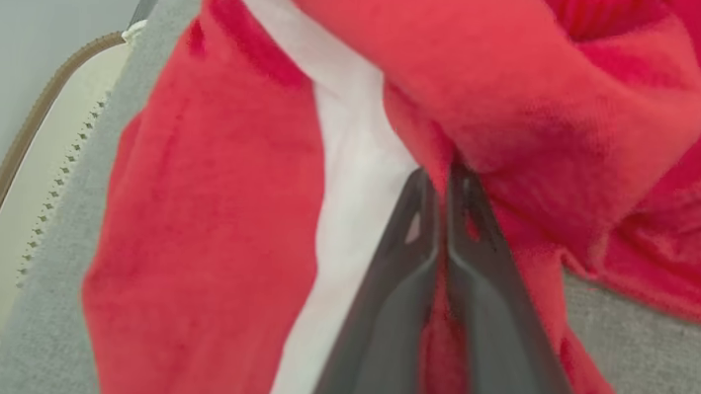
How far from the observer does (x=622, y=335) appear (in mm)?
111

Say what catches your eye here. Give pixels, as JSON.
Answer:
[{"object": "garment", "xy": [506, 70]}]

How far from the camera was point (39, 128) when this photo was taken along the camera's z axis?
496 millimetres

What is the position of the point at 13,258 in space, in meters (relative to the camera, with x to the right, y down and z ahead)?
(-0.304, 0.054, 0.486)

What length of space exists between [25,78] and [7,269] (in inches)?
7.02

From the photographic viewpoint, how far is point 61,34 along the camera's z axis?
521mm

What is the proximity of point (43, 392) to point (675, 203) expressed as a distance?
0.606ft

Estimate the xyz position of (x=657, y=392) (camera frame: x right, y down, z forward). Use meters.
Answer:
(0.071, 0.046, 0.106)

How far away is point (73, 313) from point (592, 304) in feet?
0.51

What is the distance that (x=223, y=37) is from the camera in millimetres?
123

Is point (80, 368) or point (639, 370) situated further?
point (80, 368)

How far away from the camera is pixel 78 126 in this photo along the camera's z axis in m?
0.52

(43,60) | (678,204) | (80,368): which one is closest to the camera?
(678,204)

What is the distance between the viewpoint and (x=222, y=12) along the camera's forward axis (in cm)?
12.2

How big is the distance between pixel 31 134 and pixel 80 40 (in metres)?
0.12

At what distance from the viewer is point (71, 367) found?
0.528ft

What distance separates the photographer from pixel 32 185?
49.4 cm
